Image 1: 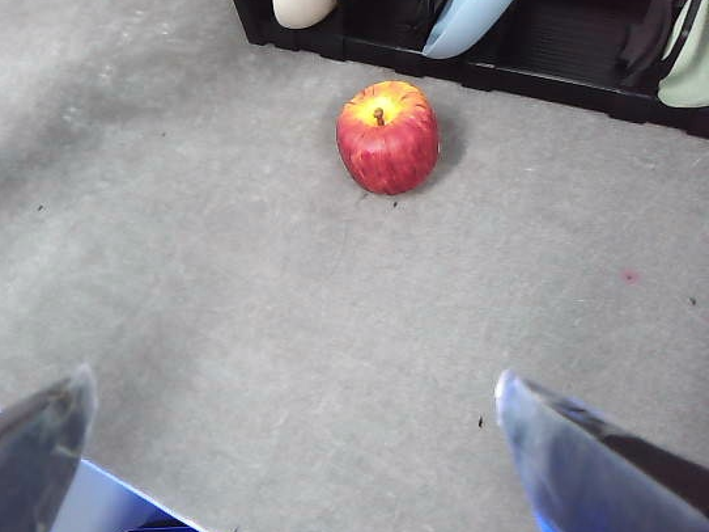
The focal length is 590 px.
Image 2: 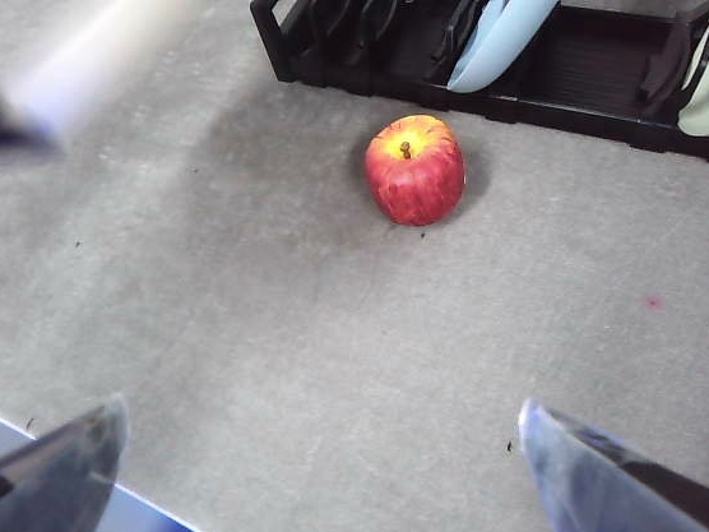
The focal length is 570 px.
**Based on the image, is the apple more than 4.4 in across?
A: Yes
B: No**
B

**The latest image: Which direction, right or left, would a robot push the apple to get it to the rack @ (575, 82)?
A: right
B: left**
A

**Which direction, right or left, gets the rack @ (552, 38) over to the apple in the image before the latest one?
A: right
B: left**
B

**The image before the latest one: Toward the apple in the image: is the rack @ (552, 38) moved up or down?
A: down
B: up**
A

